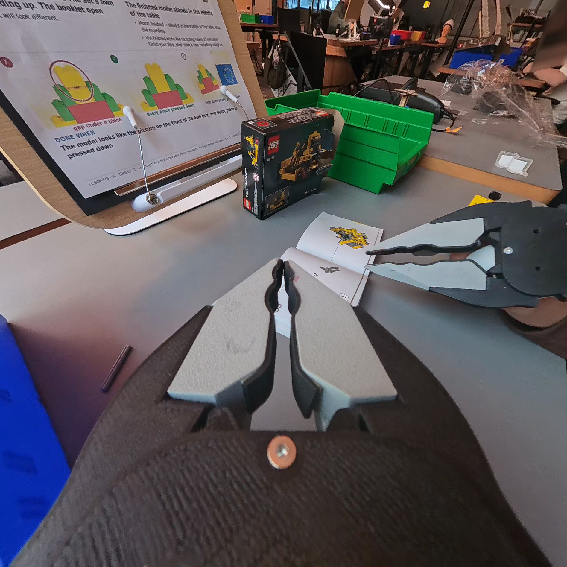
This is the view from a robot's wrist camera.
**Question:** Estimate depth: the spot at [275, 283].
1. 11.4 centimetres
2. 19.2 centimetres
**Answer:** 1.

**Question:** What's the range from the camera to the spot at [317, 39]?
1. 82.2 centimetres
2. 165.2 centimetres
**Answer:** 1.

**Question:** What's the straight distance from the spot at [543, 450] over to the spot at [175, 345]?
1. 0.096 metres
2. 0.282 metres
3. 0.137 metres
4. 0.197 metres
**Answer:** 2.

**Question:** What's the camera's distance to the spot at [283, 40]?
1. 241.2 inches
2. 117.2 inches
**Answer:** 2.

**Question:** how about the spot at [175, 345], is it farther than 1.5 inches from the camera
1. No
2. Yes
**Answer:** 2.

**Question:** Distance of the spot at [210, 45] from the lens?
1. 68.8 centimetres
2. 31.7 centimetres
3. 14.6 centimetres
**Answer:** 2.

